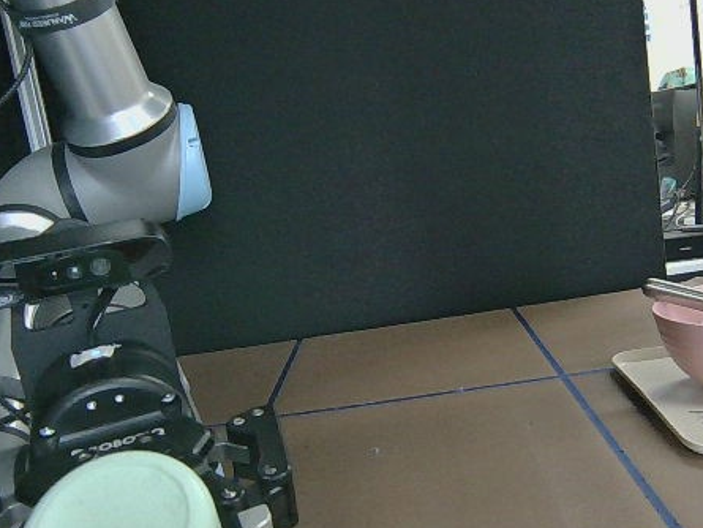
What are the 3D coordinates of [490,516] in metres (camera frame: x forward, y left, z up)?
(0.633, -0.122, -0.221)

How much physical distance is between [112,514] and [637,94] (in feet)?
4.123

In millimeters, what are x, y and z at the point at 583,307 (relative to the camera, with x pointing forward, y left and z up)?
(1259, -407, -76)

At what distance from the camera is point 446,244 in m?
1.325

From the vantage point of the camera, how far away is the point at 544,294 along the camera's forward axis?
1.334 m

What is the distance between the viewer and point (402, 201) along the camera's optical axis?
131.6 cm

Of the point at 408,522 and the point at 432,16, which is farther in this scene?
the point at 432,16

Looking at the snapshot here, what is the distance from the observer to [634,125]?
1291 mm

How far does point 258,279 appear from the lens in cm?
134.8

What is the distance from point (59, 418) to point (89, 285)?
62 mm

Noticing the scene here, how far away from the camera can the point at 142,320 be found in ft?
1.229

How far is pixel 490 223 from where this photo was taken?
1.317m

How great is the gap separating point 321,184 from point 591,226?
0.498 metres

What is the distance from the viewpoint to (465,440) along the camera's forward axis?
2.623 feet

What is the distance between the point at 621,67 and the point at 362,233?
1.796 feet

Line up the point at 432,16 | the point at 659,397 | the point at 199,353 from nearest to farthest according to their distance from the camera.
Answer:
the point at 659,397 < the point at 432,16 < the point at 199,353

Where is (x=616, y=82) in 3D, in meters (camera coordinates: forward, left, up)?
(1.279, -0.473, 0.323)

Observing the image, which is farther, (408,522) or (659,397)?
(659,397)

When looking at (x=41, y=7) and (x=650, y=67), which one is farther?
(x=650, y=67)

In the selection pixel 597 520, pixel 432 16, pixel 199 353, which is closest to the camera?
pixel 597 520

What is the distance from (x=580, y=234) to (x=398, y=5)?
0.521 metres

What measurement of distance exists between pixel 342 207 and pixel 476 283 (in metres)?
0.283

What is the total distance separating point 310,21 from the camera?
1275mm
